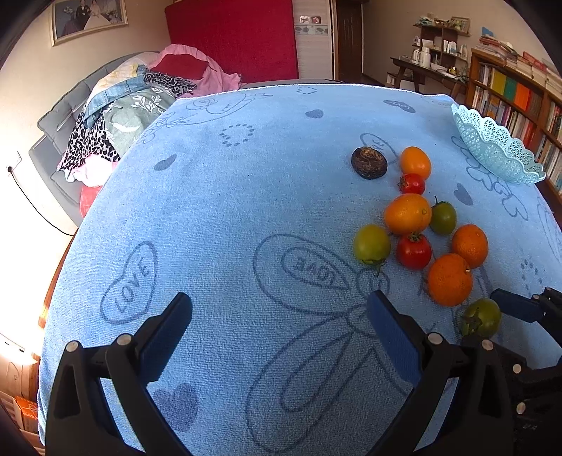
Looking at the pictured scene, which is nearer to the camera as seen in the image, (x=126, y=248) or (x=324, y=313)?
(x=324, y=313)

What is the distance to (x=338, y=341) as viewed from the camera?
12.0 cm

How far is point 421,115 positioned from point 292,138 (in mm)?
294

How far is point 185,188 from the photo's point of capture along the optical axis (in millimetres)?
214

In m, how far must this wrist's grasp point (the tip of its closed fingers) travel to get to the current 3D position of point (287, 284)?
0.02

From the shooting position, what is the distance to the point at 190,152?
259 millimetres

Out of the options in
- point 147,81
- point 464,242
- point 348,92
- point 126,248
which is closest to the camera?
point 464,242

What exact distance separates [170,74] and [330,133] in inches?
61.99

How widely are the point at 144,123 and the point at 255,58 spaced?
7.930ft

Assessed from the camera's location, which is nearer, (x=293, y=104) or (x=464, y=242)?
(x=464, y=242)

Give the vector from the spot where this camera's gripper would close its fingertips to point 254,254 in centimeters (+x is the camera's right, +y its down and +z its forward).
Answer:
(-1.8, -1.8, 3.1)

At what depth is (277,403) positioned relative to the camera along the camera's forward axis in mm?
97

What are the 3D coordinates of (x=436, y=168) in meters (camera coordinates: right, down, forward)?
(0.205, -0.083, 0.218)

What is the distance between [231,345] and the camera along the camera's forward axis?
121mm

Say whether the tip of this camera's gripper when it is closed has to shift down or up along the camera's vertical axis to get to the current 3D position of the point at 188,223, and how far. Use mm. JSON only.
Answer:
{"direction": "up", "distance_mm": 42}

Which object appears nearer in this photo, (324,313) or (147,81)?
(324,313)

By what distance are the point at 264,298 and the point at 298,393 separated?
0.07 metres

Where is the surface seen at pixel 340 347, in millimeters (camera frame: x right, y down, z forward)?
(39, 72, 118)

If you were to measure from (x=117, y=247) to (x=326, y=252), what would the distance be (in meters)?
0.20

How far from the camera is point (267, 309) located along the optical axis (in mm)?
135

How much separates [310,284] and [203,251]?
8.6 cm

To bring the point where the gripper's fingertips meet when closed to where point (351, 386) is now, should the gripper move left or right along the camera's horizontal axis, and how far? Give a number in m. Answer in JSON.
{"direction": "right", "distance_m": 0.044}

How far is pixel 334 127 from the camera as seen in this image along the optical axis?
10.97 inches

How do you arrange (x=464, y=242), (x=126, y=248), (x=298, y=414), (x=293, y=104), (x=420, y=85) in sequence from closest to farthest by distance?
(x=298, y=414) < (x=464, y=242) < (x=126, y=248) < (x=293, y=104) < (x=420, y=85)

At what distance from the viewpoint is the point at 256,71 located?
234.7 cm

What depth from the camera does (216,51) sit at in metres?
2.08

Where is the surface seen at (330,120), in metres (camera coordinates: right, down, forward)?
(0.080, -0.171, 0.293)
